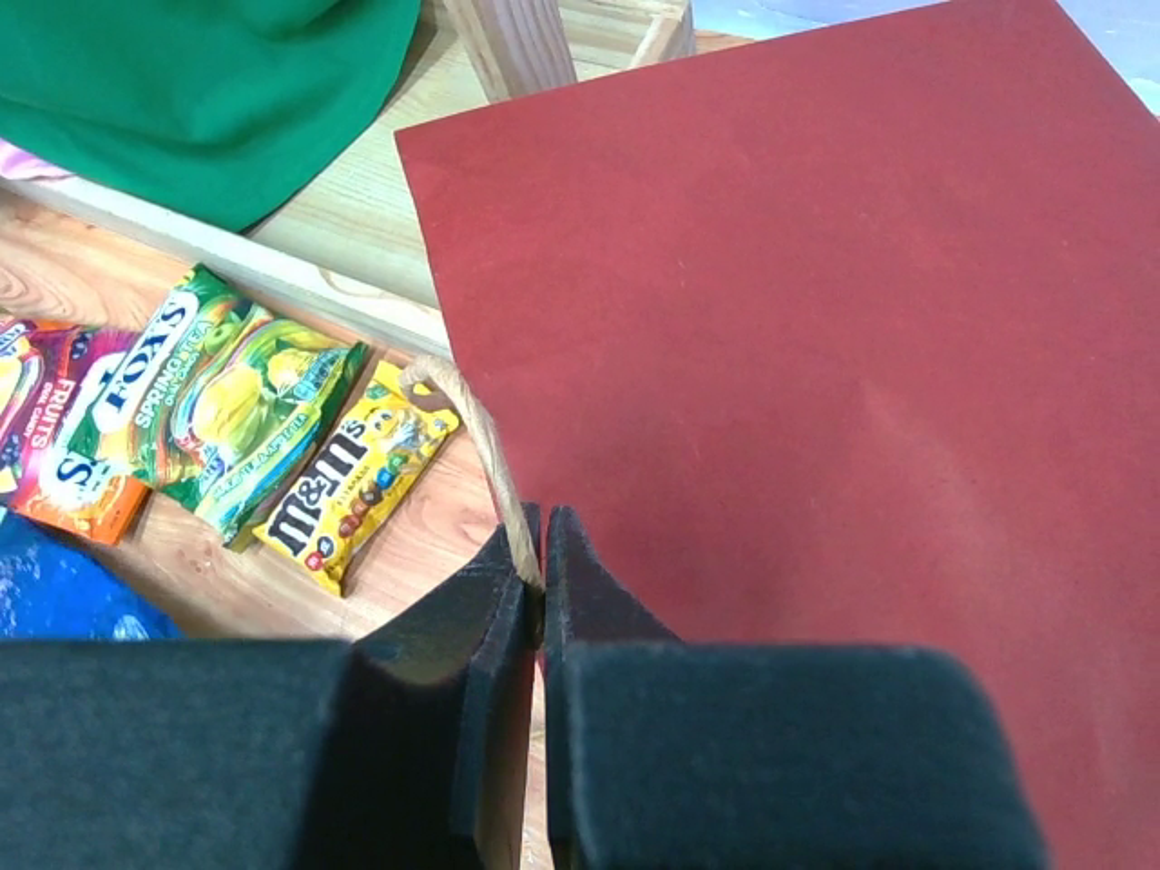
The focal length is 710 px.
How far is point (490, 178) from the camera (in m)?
0.222
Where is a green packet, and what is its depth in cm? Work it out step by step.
Position in the image: (220, 403)
Edges: (164, 491), (273, 313)
Size in pixels = √((273 - 164)² + (491 - 313)²) = 209 px
Actual size ≈ 12.2 cm
Distance = focal length × actual size / size in pixels = 710 × 12.2 / 209 = 41.4 cm
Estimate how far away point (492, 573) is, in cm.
10.2
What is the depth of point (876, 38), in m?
0.242
